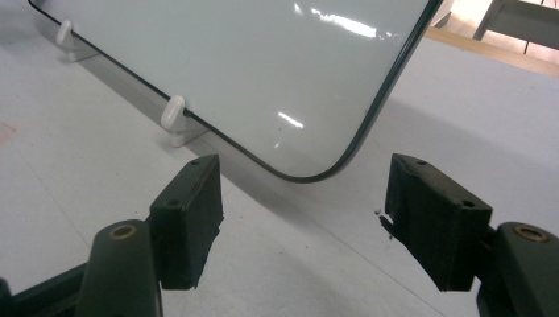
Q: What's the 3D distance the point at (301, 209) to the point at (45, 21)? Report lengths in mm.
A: 376 millimeters.
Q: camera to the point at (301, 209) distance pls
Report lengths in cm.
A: 17.4 centimeters.
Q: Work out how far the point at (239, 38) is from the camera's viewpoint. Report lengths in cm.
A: 17.0 centimeters.
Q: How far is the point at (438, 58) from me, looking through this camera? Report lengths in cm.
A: 31.2 centimeters.
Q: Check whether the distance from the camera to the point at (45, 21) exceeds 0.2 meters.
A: Yes.
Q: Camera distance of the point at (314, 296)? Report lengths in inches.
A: 5.5 inches.
